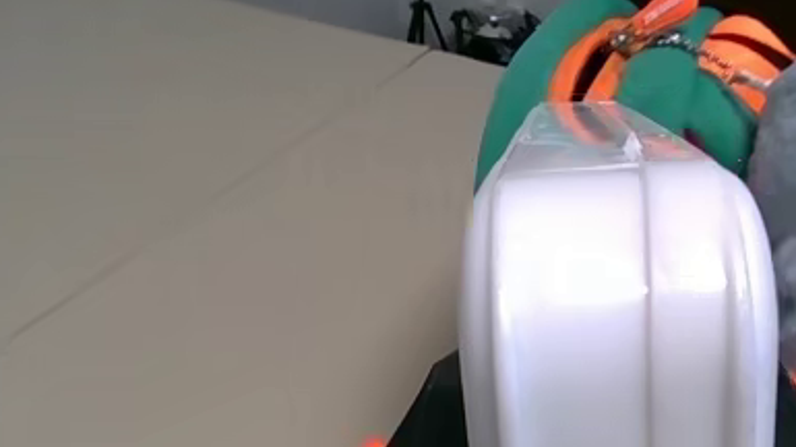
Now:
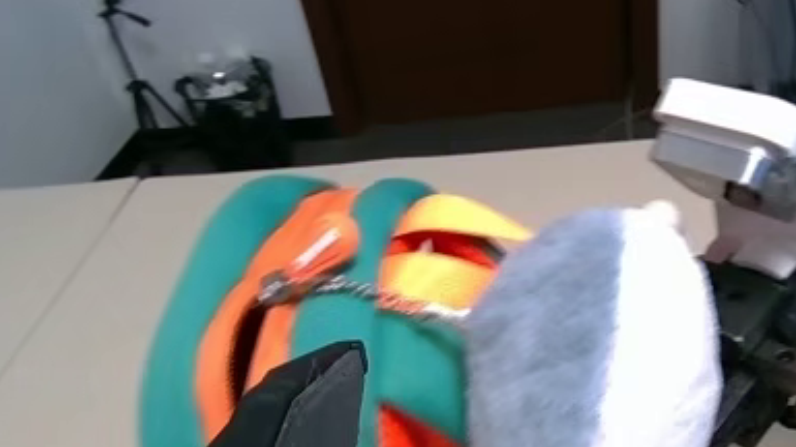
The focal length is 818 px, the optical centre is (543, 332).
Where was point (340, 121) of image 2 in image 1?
hidden
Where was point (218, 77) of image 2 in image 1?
[492, 19]
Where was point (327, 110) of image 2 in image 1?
hidden
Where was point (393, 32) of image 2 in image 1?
hidden
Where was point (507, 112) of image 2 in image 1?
hidden
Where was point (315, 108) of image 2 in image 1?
hidden
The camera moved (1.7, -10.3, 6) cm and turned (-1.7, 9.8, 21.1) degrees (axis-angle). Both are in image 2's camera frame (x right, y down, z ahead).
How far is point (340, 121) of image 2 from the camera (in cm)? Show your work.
Same point in image 1: hidden, so can't triangulate
Depth ≈ 245.1 cm
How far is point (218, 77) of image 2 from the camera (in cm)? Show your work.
Same point in image 1: (492, 19)
Lens distortion: small
With the camera's turn undone = (492, 19) rotated by (1.7, -9.8, -21.1) degrees = (229, 47)
Disparity in y = 47 − 77 = -30 px
Pixels from centre = 47 − 332 = -285 px
Depth = (focal length × move down − pixels from centre × move ahead) ÷ disparity = (818 × (-10.3) − (-285) × 6) ÷ (-30) = (-8425.4 − (-1710)) ÷ (-30) = -6715.4 ÷ (-30) = 223.8 cm
